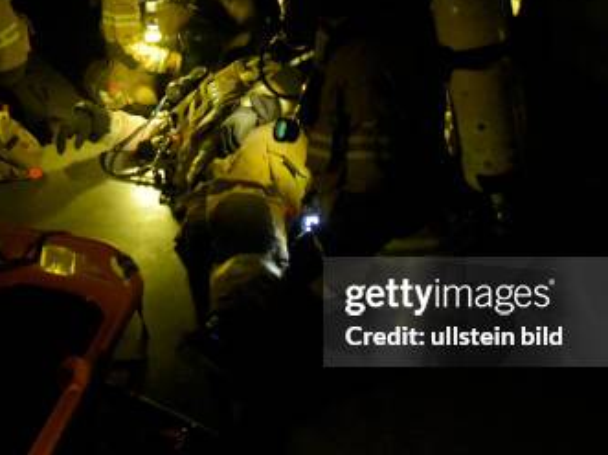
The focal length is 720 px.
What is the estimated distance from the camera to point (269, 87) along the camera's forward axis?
4163 millimetres

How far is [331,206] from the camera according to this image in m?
3.38

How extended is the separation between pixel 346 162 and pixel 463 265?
0.93m

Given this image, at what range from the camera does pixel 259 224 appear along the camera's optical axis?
3601 millimetres

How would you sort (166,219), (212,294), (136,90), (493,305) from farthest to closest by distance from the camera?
(136,90) > (166,219) > (493,305) > (212,294)

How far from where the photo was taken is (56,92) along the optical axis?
18.0 ft

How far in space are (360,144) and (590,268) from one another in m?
1.46

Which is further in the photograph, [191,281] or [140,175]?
[140,175]

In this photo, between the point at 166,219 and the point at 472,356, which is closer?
the point at 472,356

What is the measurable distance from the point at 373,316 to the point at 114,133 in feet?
9.54

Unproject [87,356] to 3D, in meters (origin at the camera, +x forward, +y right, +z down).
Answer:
(2.62, -0.80, 0.48)

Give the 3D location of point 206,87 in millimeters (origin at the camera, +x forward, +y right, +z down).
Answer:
(4811, -663, -956)

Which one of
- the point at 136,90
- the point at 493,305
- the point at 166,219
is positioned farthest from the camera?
the point at 136,90

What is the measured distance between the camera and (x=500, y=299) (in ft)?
12.8

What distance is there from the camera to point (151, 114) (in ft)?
18.5

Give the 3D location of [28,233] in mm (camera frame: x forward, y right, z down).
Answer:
(3454, -1367, 35)

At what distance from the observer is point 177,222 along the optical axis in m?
4.72

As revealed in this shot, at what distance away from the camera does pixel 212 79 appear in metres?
4.82

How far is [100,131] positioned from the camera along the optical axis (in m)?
5.54

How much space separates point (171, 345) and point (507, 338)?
171 cm

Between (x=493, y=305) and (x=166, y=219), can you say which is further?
(x=166, y=219)

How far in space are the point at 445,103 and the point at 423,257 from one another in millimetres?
736

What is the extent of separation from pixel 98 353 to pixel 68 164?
298cm
